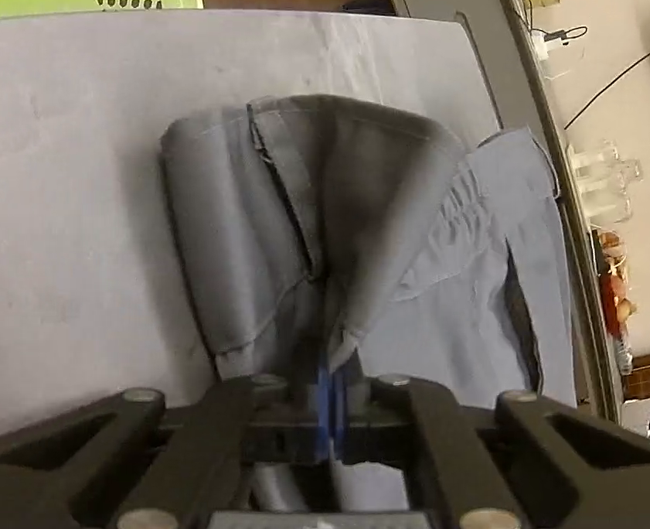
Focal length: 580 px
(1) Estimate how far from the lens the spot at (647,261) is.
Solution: 1665 millimetres.
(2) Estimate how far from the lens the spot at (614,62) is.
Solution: 1502 millimetres.
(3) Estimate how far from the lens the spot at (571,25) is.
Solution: 1516 millimetres.
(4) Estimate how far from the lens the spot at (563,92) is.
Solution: 1598 millimetres.
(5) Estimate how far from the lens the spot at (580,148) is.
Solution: 1635 millimetres.
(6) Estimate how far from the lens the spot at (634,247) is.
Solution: 1669 millimetres.
